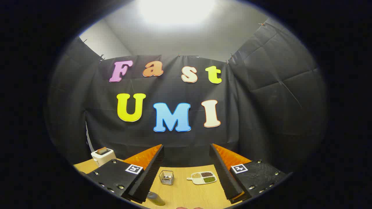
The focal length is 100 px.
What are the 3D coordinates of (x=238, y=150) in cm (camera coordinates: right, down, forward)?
(51.1, 49.7, 77.4)

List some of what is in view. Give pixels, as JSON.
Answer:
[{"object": "bright light", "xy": [176, 11]}]

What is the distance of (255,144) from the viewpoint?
0.575 metres

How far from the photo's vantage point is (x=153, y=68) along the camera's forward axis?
2.976ft

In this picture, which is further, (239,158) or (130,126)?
(130,126)

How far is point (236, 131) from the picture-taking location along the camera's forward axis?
81.7 cm

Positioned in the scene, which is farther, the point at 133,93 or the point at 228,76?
the point at 228,76

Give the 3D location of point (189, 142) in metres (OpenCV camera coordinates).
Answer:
(0.008, 0.351, 0.797)

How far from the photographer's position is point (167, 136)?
2.569ft

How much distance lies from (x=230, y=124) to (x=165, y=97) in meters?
0.679

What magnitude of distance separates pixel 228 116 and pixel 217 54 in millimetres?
1398

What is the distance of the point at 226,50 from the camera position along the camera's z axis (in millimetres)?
1346

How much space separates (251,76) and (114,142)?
148.9 cm

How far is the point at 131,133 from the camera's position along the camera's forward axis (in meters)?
0.731

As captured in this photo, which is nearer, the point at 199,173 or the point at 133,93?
the point at 199,173

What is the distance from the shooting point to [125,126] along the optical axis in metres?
0.733

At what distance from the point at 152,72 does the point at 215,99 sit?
731 mm

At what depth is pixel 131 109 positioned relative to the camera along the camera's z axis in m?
0.776
